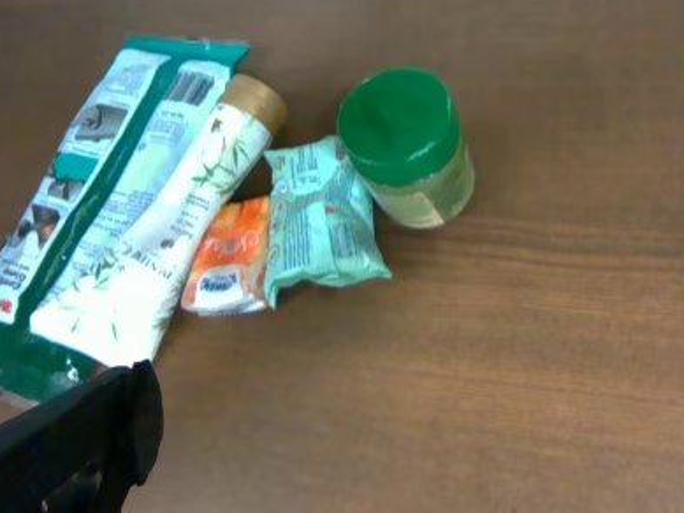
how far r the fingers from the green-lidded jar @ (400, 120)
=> 0.234 meters
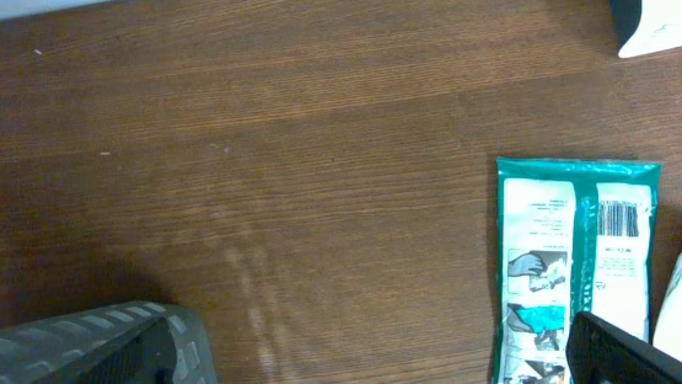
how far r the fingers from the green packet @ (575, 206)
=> 0.308 meters
